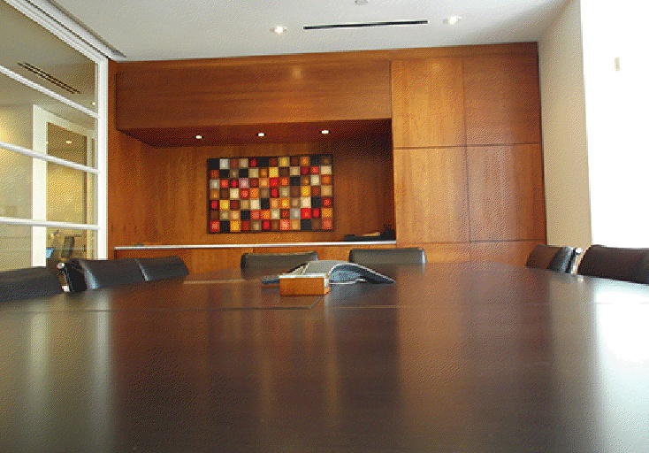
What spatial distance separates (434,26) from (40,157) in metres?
3.38

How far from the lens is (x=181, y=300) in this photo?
1.05 meters

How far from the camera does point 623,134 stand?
12.6ft

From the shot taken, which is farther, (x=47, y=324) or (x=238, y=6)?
(x=238, y=6)

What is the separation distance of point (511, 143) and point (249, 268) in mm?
3149

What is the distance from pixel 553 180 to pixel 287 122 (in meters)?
2.48

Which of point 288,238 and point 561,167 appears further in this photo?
point 288,238

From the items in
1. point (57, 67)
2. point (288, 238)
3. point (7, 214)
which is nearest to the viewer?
point (7, 214)

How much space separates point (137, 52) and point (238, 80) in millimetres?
960

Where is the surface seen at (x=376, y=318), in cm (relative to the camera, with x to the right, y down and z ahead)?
(7, 12, 68)

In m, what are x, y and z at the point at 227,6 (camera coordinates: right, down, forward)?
(-0.75, -1.70, 4.05)

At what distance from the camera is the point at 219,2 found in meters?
3.97

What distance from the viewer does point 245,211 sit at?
5.95 m

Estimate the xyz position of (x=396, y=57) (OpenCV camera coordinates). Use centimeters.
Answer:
(68, -161, 498)

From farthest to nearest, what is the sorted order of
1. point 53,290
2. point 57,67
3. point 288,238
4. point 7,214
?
point 288,238, point 57,67, point 7,214, point 53,290

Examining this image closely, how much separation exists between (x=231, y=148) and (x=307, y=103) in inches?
56.4

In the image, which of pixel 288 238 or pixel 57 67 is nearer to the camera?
pixel 57 67

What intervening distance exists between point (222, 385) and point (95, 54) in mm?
5238

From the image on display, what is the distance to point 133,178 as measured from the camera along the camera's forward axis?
551 cm

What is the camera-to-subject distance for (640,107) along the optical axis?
12.5 feet

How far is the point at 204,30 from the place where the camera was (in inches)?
175

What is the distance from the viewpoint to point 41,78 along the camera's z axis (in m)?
4.08

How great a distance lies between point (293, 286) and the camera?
3.52 feet
